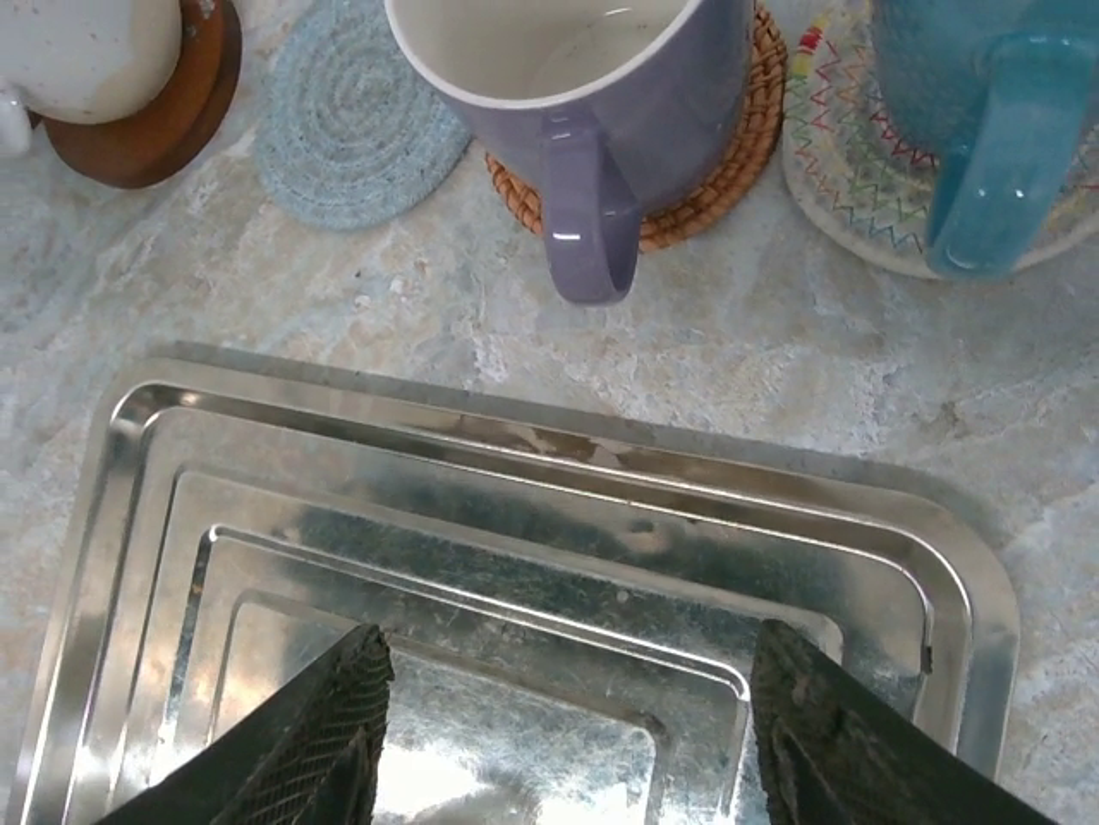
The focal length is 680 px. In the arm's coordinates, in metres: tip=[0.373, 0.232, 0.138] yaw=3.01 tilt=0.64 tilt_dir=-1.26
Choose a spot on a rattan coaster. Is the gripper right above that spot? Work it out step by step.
Rattan coaster: at (742, 129)
Going straight down, the gripper lands at: (690, 565)
Offset right in the picture ≈ 0.021 m
Offset up in the picture ≈ 0.141 m
Picture right, in the arm's axes = (cos(yaw), sin(yaw)) = (cos(3.01), sin(3.01)) = (-0.991, 0.131)
Picture up, in the arm's axes = (-sin(yaw), cos(yaw)) = (-0.131, -0.991)
Move = offset right × picture right + offset up × picture up = 0.021 × (-0.991, 0.131) + 0.141 × (-0.131, -0.991) = (-0.039, -0.137) m
Target = tip + move = (0.373, 0.232) + (-0.039, -0.137) = (0.334, 0.095) m
Length of the move = √((-0.039)² + (-0.137)²) = 0.142 m
Lined up (within 0.02 m)? 0.142 ≥ 0.02, so no
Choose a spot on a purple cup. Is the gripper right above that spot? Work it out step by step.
Purple cup: at (576, 69)
Going straight down, the gripper lands at: (690, 565)
Offset right in the picture ≈ -0.033 m
Offset up in the picture ≈ 0.169 m
Picture right, in the arm's axes = (cos(yaw), sin(yaw)) = (cos(3.01), sin(3.01)) = (-0.991, 0.131)
Picture up, in the arm's axes = (-sin(yaw), cos(yaw)) = (-0.131, -0.991)
Move = offset right × picture right + offset up × picture up = -0.033 × (-0.991, 0.131) + 0.169 × (-0.131, -0.991) = (0.011, -0.172) m
Target = tip + move = (0.373, 0.232) + (0.011, -0.172) = (0.384, 0.060) m
Length of the move = √(0.011² + (-0.172)²) = 0.172 m
Lined up (within 0.02 m)? 0.172 ≥ 0.02, so no
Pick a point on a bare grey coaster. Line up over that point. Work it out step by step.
Bare grey coaster: at (352, 112)
Going straight down, the gripper lands at: (690, 565)
Offset right in the picture ≈ -0.128 m
Offset up in the picture ≈ 0.174 m
Picture right, in the arm's axes = (cos(yaw), sin(yaw)) = (cos(3.01), sin(3.01)) = (-0.991, 0.131)
Picture up, in the arm's axes = (-sin(yaw), cos(yaw)) = (-0.131, -0.991)
Move = offset right × picture right + offset up × picture up = -0.128 × (-0.991, 0.131) + 0.174 × (-0.131, -0.991) = (0.104, -0.189) m
Target = tip + move = (0.373, 0.232) + (0.104, -0.189) = (0.477, 0.043) m
Length of the move = √(0.104² + (-0.189)²) = 0.216 m
Lined up already (within 0.02 m)? 0.216 ≥ 0.02, so no
